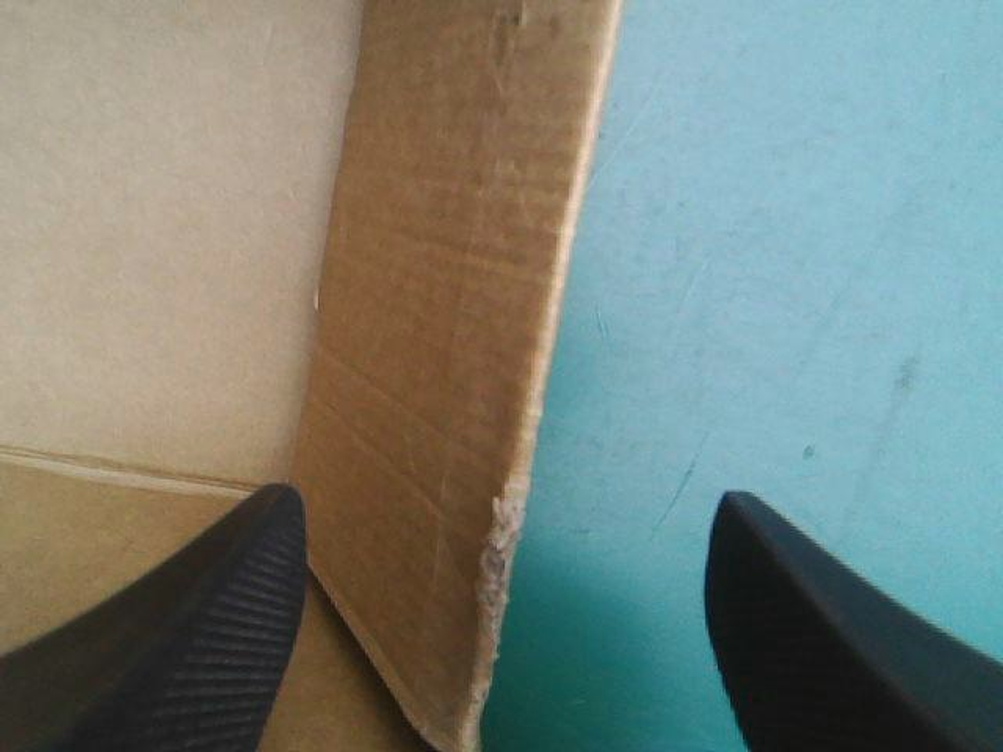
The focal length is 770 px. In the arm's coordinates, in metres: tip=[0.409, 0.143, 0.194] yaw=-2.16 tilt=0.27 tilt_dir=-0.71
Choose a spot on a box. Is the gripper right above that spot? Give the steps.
Box: pixel (196, 353)
Going straight down, the gripper lands at: (507, 539)
Gap right in the image ≈ -0.083 m
Gap up in the image ≈ 0.018 m
Image right, in the arm's axes = (cos(yaw), sin(yaw)) = (cos(-2.16), sin(-2.16)) = (-0.556, -0.831)
Image up, in the arm's axes = (-sin(yaw), cos(yaw)) = (0.831, -0.556)
Move = gap right · image right + gap up · image up = -0.083 · (-0.556, -0.831) + 0.018 · (0.831, -0.556) = (0.061, 0.059) m
New position = tip + move = (0.409, 0.143) + (0.061, 0.059) = (0.470, 0.202) m
Length of the move = √(0.061² + 0.059²) = 0.085 m
Lined up (within 0.02 m)? 0.085 ≥ 0.02, so no
